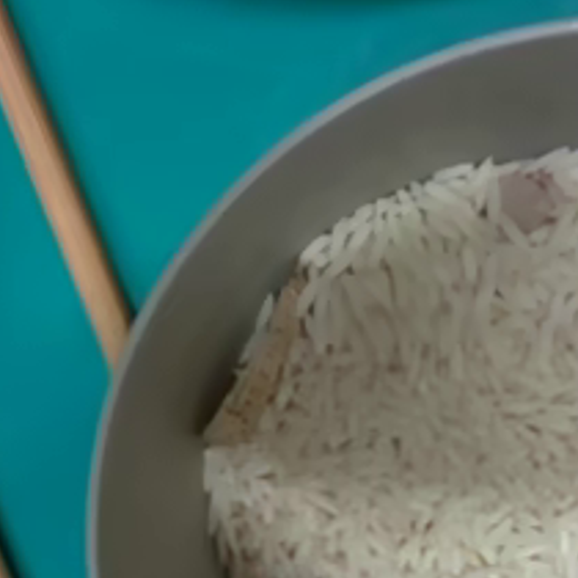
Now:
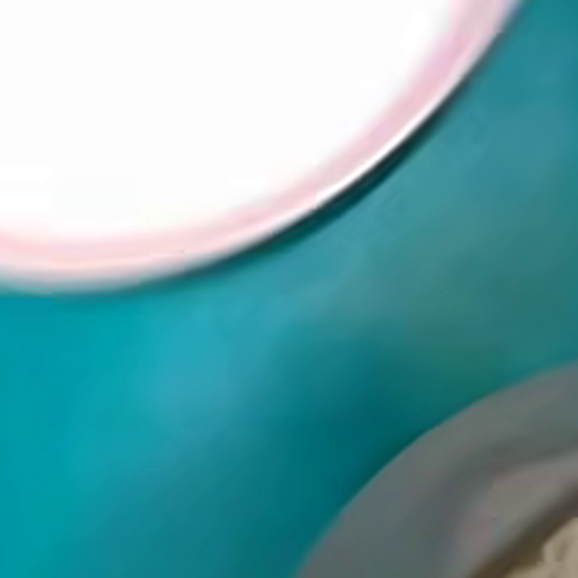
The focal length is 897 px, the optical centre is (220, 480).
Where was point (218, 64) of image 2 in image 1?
out of view
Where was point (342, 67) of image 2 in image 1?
out of view
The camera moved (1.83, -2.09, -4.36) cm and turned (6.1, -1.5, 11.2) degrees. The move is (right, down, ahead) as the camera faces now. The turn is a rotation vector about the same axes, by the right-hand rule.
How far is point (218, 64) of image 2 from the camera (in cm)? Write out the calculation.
Match in image 1: out of view, so can't triangulate
Depth by eye ≈ 18.0 cm
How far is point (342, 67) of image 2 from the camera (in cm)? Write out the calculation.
Match in image 1: out of view, so can't triangulate
Depth by eye ≈ 17.5 cm
